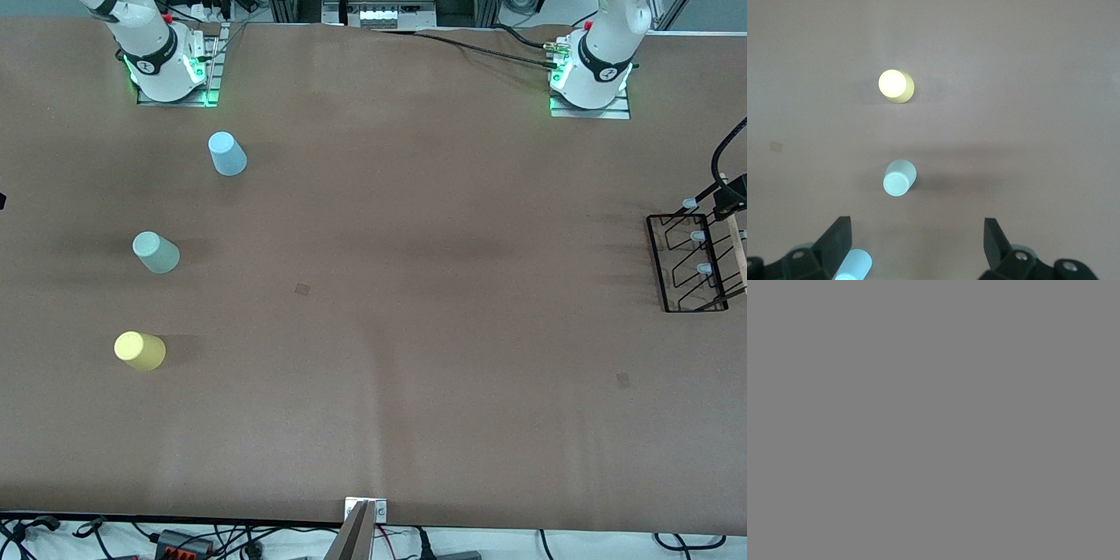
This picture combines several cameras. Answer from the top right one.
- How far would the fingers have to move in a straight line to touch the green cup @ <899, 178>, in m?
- About 0.328 meters.
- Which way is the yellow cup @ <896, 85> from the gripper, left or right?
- I'd say left.
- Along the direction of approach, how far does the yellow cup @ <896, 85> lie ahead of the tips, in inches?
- Still 12.3 inches.
